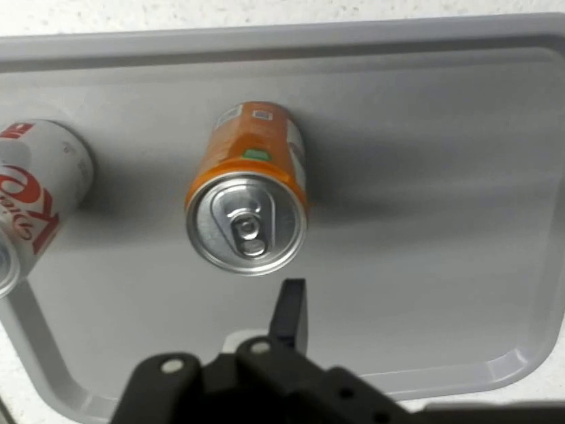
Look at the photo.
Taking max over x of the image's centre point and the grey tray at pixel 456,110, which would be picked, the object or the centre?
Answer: the object
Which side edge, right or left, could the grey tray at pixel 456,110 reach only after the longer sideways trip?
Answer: left
